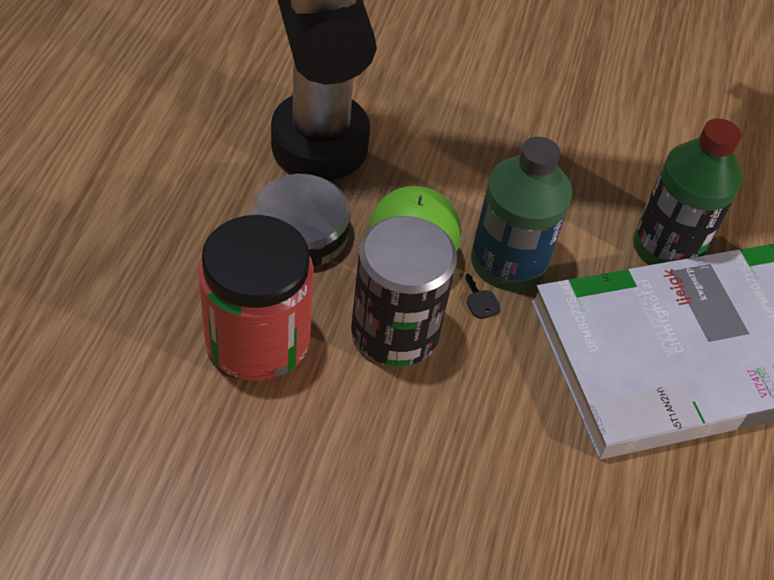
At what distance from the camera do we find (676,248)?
0.917 m

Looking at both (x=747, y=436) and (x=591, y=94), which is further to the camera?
(x=591, y=94)

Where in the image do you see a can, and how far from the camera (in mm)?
(402, 290), 774 mm

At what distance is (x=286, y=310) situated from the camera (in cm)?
77.2

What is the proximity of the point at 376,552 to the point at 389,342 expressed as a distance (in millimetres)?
162

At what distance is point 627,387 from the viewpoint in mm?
841

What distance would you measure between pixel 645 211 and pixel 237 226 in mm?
369

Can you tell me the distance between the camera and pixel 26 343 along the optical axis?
84.4 centimetres

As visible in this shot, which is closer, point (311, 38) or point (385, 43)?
point (311, 38)

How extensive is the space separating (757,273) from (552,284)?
18.5cm

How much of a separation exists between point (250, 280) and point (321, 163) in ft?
0.727

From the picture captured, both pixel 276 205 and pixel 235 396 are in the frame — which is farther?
pixel 276 205

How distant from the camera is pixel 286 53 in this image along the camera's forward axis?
1.072 meters

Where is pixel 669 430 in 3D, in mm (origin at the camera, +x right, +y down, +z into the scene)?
(219, 109, 821)

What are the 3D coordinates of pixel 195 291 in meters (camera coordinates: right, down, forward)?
(-0.161, 0.002, 0.888)

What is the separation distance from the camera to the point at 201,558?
75.2cm

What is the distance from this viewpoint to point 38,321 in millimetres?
858

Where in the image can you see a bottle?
(521,217)

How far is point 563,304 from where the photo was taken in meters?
0.884
